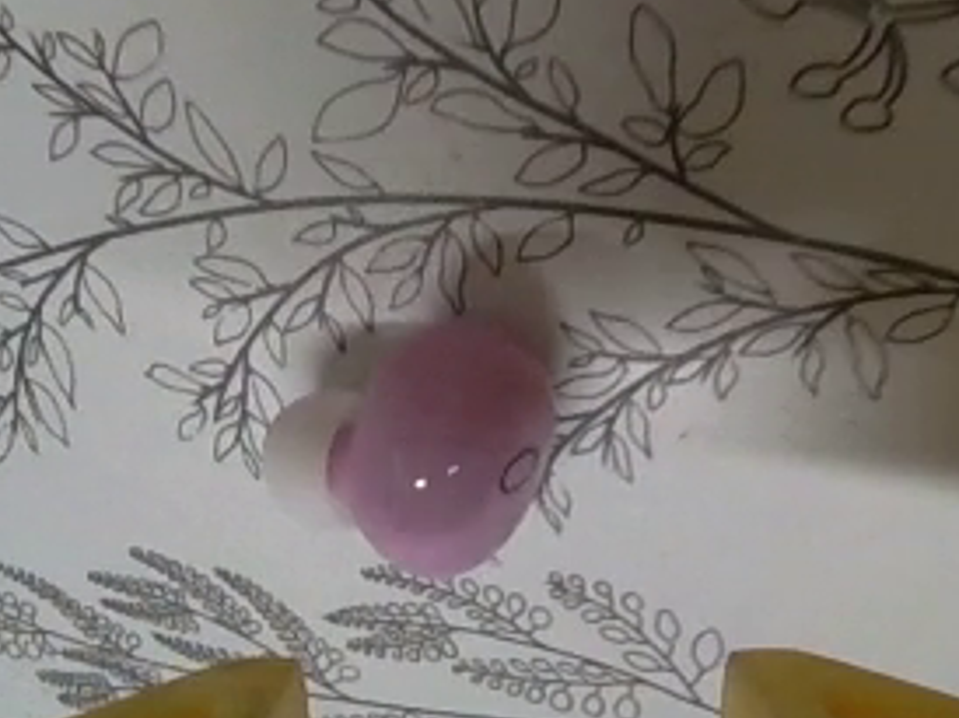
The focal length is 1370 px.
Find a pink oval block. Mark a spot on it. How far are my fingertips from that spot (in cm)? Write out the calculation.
Where the fingertips would meet: pixel (517, 716), depth ≈ 9.3 cm
Pink oval block: pixel (439, 457), depth ≈ 10.5 cm
Forward = object depth - fingertip depth = 10.5 - 9.3 = 1.2 cm
Right of the fingertips ≈ -0.6 cm
Down from the fingertips ≈ -1.6 cm
Total distance = √(forward² + right² + down²) = √(1.2² + (-0.6)² + (-1.6)²) = 2.1 cm
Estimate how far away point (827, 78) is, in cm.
9.6
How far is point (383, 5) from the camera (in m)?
0.104
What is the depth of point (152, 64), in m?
0.112
